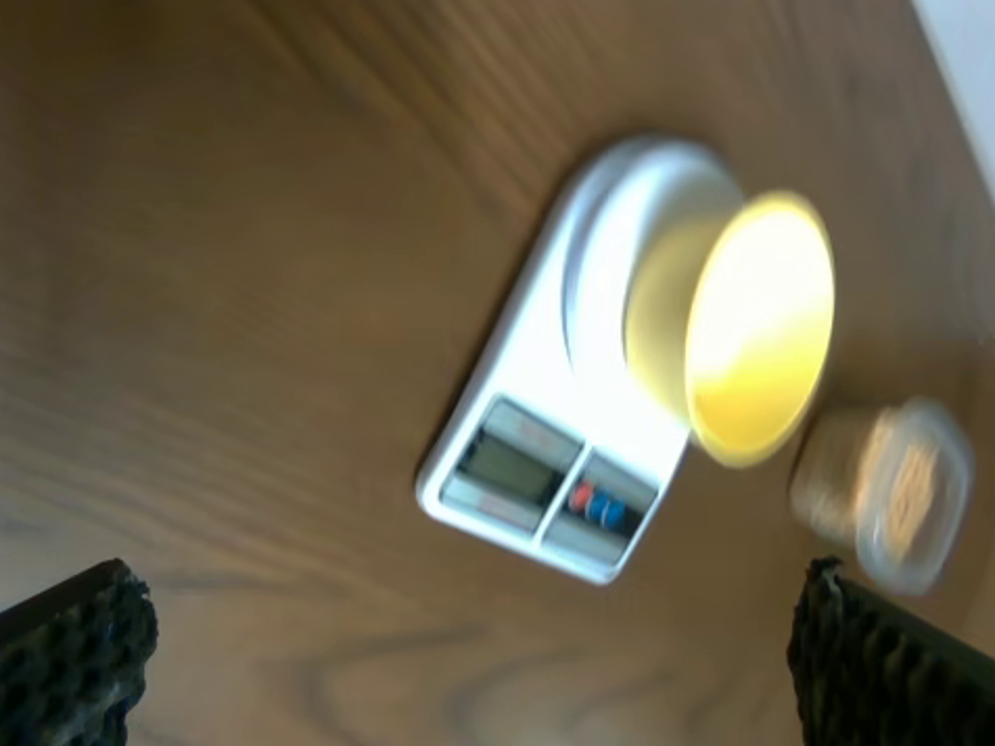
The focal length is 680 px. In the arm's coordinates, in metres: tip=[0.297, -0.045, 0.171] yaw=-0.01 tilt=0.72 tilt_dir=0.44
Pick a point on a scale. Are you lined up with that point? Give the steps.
Scale: at (550, 464)
Where the gripper would land if it went straight down: (152, 395)
Gap right in the image: about 0.173 m
Gap up in the image: about -0.052 m
Image right, in the arm's axes = (cos(yaw), sin(yaw)) = (cos(-0.01), sin(-0.01)) = (1.000, -0.010)
Image up, in the arm's axes = (-sin(yaw), cos(yaw)) = (0.010, 1.000)
Move = gap right * image right + gap up * image up = 0.173 * (1.000, -0.010) + (-0.052) * (0.010, 1.000) = (0.172, -0.054) m
Goal = tip + move = (0.297, -0.045) + (0.172, -0.054) = (0.469, -0.099) m
Distance to move = sqrt(0.172^2 + (-0.054)^2) = 0.180 m
Lined up (within 0.02 m)? 0.180 >= 0.02, so no
